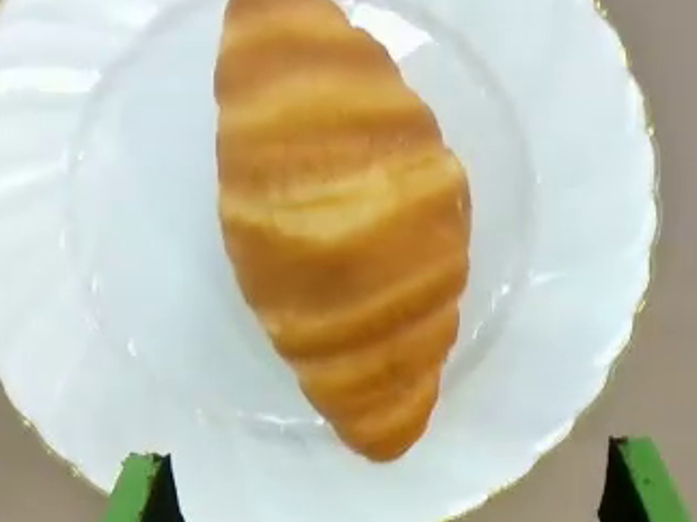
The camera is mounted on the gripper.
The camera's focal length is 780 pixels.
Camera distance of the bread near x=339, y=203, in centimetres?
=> The camera is 19.4 centimetres from the bread near x=339, y=203.
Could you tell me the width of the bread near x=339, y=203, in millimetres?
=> 68 millimetres wide.
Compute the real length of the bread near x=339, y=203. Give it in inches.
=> It's 5.0 inches long.
